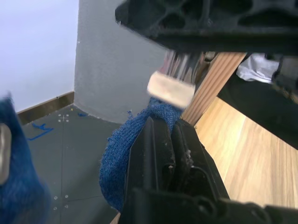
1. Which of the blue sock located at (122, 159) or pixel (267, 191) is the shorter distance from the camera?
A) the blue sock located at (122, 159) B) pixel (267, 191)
A)
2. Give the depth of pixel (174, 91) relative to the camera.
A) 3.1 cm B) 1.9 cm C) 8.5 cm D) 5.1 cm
C)
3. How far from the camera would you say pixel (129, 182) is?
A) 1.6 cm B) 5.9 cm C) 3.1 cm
B)
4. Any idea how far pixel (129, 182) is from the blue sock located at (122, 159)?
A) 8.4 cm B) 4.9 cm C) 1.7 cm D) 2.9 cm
D)
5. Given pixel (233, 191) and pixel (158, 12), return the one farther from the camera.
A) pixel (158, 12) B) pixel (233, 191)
B)
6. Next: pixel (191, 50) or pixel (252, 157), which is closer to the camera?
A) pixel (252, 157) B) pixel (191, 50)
B)
